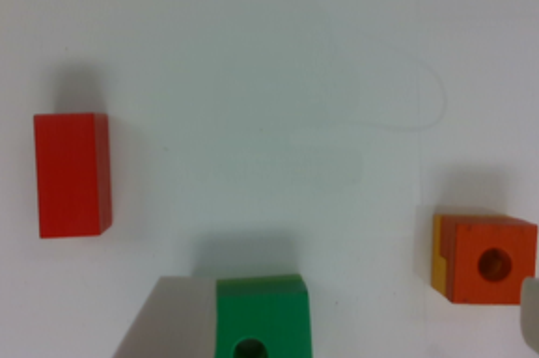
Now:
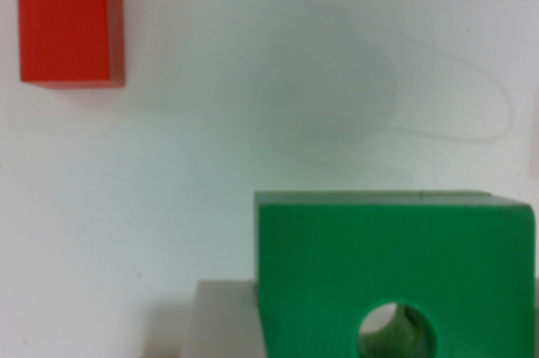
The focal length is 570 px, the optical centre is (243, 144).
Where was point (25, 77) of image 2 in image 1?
[43, 235]
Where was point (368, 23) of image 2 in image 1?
[284, 176]
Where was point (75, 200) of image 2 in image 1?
[78, 306]
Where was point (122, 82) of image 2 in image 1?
[110, 224]
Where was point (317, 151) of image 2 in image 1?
[251, 267]
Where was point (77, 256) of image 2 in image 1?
[80, 345]
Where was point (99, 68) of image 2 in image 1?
[93, 227]
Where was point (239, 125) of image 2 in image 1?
[194, 250]
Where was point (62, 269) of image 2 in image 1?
[70, 354]
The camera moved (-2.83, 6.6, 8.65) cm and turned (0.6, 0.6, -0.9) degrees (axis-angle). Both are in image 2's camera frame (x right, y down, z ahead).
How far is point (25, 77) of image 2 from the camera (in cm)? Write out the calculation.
Same point in image 1: (43, 235)
Lens distortion: small
Corrected for the turn = (43, 235) rotated by (-0.6, -0.6, 0.9) degrees = (34, 238)
Disparity in y = 238 − 77 = 161 px
Pixels from centre = 238 − 144 = 94 px
Depth = (focal length × move down − pixels from centre × move ahead) ÷ disparity = (570 × 6.6 − 94 × 8.65) ÷ 161 = (3762 − 813.1) ÷ 161 = 2948.9 ÷ 161 = 18.3 cm
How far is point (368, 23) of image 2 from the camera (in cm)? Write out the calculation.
Same point in image 1: (284, 176)
Lens distortion: small
Corrected for the turn = (284, 176) rotated by (-0.6, -0.6, 0.9) degrees = (277, 183)
Disparity in y = 183 − 23 = 160 px
Pixels from centre = 183 − 144 = 39 px
Depth = (focal length × move down − pixels from centre × move ahead) ÷ disparity = (570 × 6.6 − 39 × 8.65) ÷ 160 = (3762 − 337.35) ÷ 160 = 3424.65 ÷ 160 = 21.4 cm
